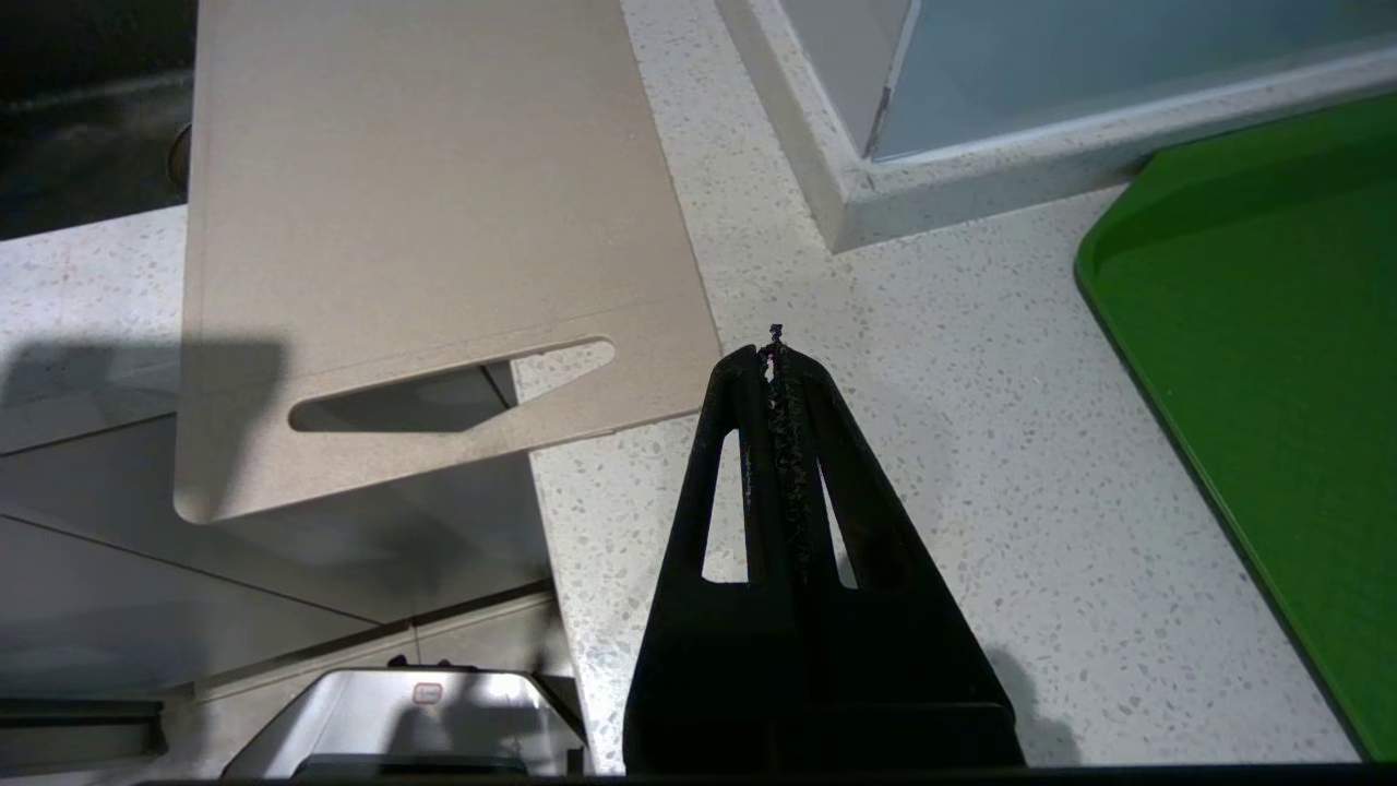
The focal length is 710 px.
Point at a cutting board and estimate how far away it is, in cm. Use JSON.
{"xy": [437, 197], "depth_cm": 34.0}
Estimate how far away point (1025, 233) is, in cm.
36.0
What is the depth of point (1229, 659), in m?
0.270
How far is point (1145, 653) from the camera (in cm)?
27.2
